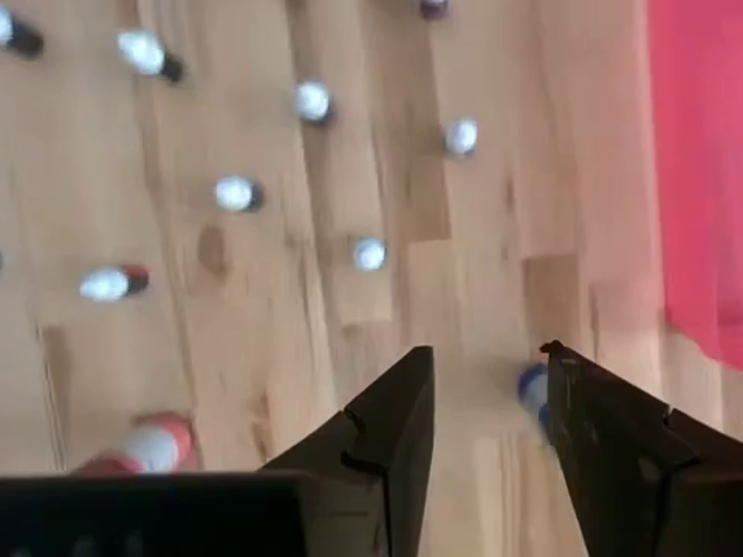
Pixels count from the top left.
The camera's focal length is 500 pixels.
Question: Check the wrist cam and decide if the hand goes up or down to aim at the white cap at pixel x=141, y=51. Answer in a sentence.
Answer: The answer is up.

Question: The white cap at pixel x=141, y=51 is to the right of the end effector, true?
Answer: No

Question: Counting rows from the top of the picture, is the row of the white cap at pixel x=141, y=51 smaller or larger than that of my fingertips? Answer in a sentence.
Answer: The row number is smaller for the white cap at pixel x=141, y=51.

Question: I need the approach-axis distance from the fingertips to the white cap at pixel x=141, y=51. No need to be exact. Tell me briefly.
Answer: Approx. 20cm.

